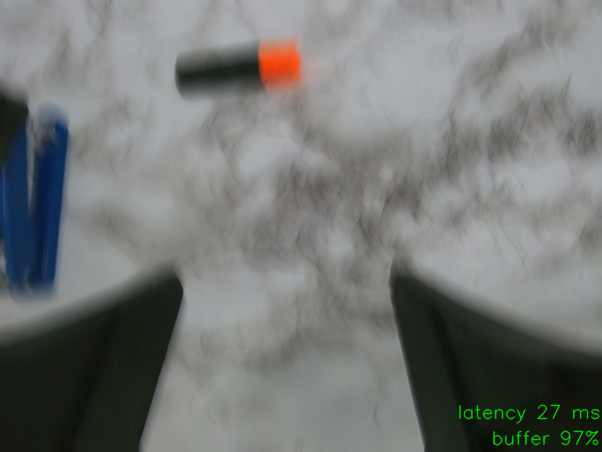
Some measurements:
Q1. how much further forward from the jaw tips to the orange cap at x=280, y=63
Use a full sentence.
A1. Depth-wise, along the approach, the orange cap at x=280, y=63 lies in front of the fingers by 21.5 cm.

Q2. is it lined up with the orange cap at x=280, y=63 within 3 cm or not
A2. yes

